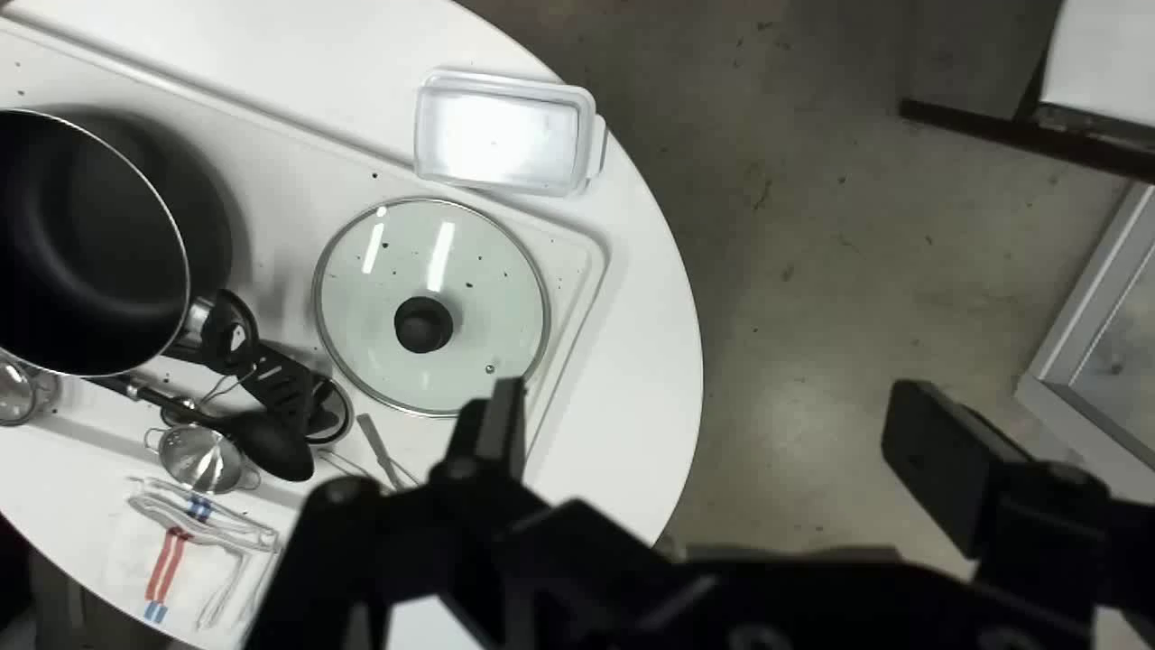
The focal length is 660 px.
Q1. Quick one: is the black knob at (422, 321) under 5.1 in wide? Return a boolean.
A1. True

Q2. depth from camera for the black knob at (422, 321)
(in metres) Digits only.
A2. 0.639

